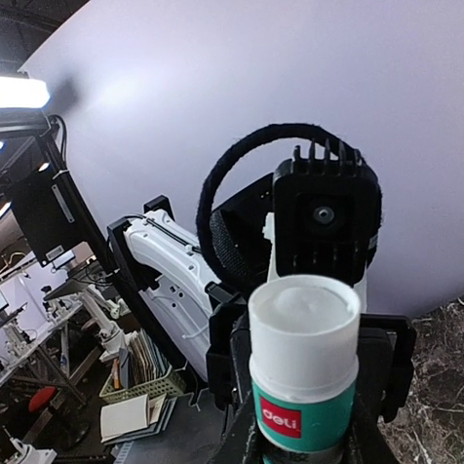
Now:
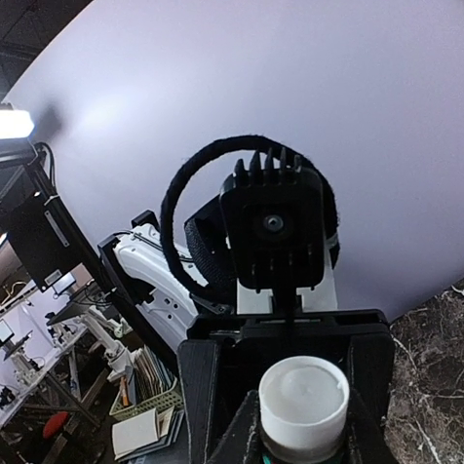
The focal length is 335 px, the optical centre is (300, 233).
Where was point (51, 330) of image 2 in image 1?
[45, 304]
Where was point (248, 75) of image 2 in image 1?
[274, 66]
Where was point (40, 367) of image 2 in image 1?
[31, 340]
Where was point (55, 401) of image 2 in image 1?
[43, 375]
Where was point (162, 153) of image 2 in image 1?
[179, 137]
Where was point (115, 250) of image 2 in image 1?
[126, 233]
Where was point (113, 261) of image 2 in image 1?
[122, 245]
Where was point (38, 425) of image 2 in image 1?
[24, 397]
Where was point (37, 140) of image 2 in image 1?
[51, 112]
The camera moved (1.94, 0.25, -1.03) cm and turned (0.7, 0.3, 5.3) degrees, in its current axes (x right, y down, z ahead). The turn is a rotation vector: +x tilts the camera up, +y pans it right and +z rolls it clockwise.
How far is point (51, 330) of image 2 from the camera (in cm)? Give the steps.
Match in image 1: (45, 304)
Lens distortion: too large to triangulate
Estimated depth ≈ 290.5 cm
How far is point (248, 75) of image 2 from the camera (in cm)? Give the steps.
Match in image 1: (274, 66)
Lens distortion: too large to triangulate
Estimated depth ≈ 56.5 cm
